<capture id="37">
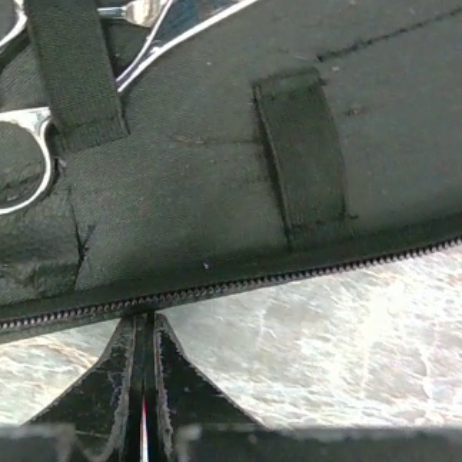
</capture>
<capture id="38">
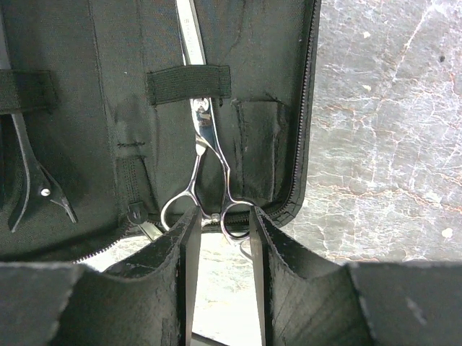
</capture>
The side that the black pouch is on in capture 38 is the left.
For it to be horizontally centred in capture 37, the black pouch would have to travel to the left.
